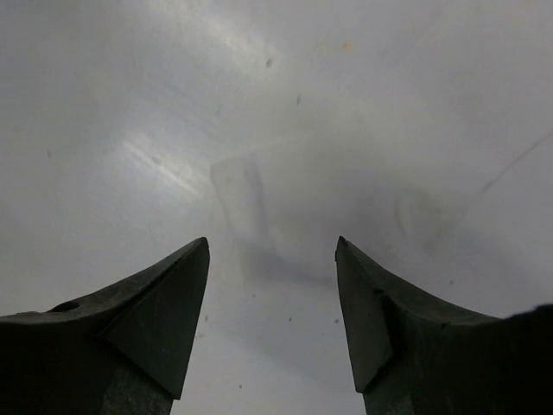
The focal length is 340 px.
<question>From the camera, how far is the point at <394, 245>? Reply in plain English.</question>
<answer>I'd say 216 mm.</answer>
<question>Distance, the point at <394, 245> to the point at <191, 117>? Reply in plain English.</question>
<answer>Around 148 mm.</answer>
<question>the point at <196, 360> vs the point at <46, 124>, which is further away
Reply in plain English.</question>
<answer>The point at <196, 360> is further.</answer>
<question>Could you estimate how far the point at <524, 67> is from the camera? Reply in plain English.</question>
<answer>Estimated at 191 mm.</answer>
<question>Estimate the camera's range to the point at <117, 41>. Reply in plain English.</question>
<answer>193 mm.</answer>
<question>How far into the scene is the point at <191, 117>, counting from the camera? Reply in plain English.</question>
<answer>About 202 mm.</answer>
